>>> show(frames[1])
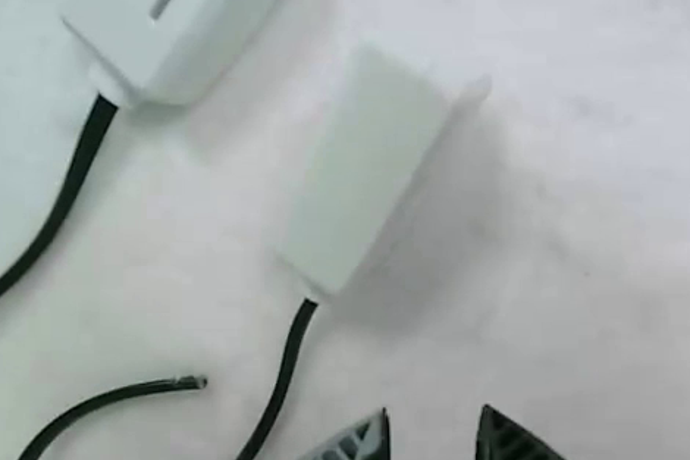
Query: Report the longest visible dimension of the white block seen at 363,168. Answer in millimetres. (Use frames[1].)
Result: Around 47 millimetres long.
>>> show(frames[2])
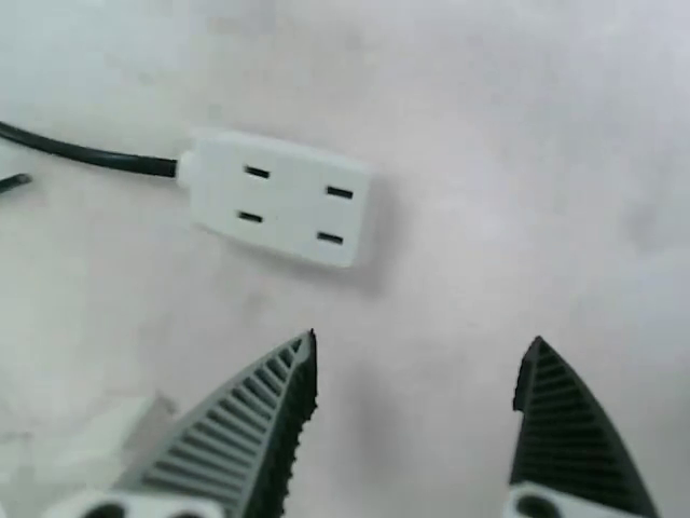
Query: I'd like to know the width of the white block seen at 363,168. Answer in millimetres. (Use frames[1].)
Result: About 20 millimetres.
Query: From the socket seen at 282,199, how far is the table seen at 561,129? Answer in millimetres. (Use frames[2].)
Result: Approximately 70 millimetres.
